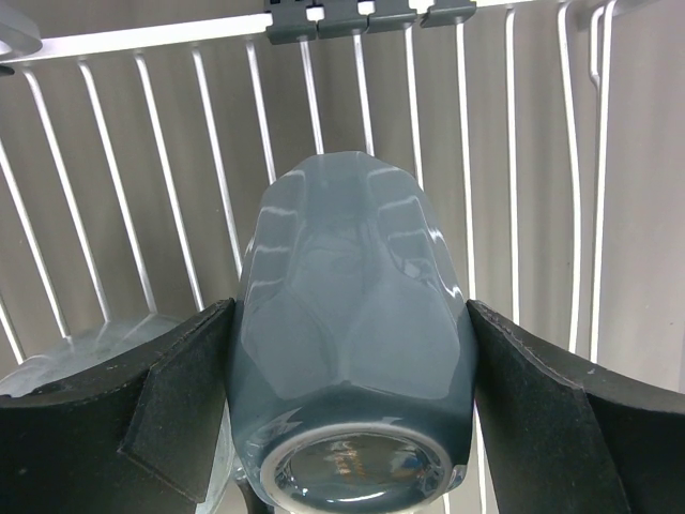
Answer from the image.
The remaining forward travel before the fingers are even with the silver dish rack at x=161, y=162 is 0.103 m.
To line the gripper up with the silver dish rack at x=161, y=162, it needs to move 0.104 m to the left.
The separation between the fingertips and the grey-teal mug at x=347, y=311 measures 0.052 m.
